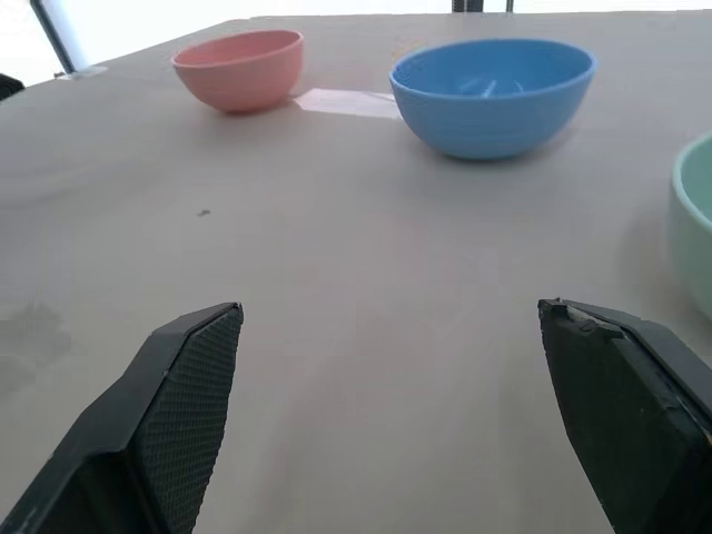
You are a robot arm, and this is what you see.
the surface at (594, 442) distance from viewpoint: 3.0 inches.
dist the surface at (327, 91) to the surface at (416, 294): 12.8 inches.
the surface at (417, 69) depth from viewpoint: 12.4 inches.
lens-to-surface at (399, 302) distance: 7.9 inches.
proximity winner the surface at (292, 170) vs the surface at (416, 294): The surface at (416, 294).
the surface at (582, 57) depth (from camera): 10.9 inches.
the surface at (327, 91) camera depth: 18.0 inches.
